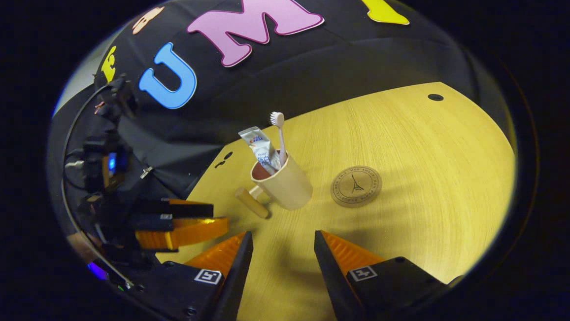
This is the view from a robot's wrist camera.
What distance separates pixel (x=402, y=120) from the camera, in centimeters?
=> Roughly 28.4 cm
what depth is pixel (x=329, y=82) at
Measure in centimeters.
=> Roughly 43.9 cm
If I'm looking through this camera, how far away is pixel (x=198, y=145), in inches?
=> Roughly 28.8 in
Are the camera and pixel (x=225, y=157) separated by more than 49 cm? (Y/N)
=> Y
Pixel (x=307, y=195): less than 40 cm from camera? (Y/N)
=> Y
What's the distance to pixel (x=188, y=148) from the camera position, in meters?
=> Roughly 0.730 m
